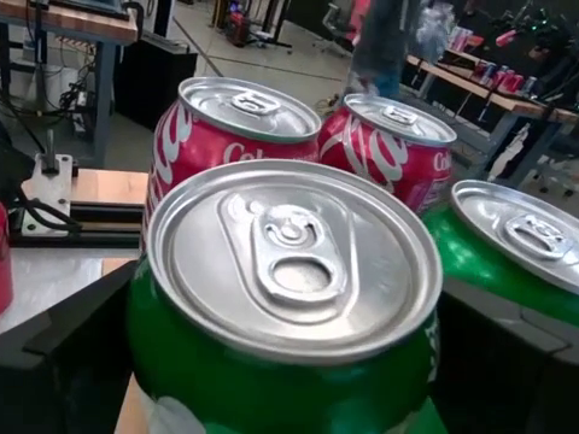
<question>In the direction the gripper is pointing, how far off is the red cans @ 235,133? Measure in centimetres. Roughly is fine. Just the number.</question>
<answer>3</answer>
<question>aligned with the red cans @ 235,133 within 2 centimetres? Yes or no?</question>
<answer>No</answer>
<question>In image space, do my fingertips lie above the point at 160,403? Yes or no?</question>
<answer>Yes</answer>
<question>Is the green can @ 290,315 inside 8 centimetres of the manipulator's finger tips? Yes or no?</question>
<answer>Yes</answer>
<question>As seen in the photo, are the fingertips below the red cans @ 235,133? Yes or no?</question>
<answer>Yes</answer>
